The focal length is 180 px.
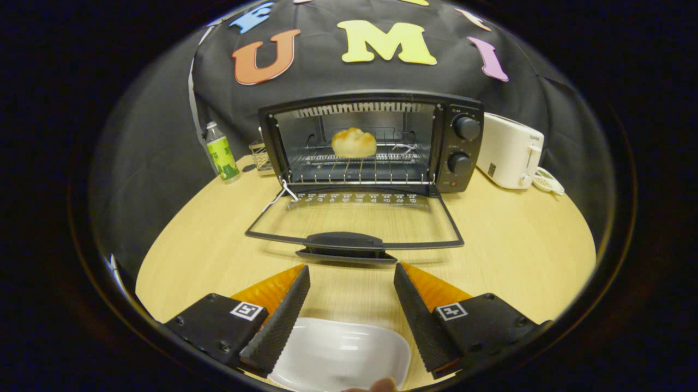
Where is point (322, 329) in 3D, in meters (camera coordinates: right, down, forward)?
(-0.029, 0.133, 0.122)

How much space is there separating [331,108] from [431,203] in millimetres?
230

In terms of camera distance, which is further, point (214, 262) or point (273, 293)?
point (214, 262)

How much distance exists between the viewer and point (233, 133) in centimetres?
56.8

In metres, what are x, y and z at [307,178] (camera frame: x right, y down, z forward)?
(-0.082, -0.051, 0.307)

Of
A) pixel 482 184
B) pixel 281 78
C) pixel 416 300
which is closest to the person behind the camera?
pixel 416 300

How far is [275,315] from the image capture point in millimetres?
69

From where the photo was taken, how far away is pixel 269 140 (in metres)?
0.241

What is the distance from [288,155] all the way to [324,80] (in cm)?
41.7

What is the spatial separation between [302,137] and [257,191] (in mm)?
176

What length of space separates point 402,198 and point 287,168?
0.207 metres

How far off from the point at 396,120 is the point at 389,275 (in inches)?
14.78

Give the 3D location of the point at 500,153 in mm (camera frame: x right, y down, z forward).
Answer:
(290, -113, 251)

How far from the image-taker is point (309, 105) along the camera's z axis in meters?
0.199

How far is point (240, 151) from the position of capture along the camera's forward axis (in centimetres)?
62.6

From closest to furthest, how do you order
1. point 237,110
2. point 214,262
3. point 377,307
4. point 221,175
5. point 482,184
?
1. point 377,307
2. point 214,262
3. point 482,184
4. point 221,175
5. point 237,110

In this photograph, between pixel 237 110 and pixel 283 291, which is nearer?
pixel 283 291

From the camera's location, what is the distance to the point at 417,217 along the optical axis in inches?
10.14

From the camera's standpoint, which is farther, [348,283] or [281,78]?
[281,78]

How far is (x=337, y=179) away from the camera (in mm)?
297

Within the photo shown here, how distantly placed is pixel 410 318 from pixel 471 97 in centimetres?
75.8

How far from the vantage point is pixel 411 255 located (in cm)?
20.0

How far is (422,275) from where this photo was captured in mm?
116
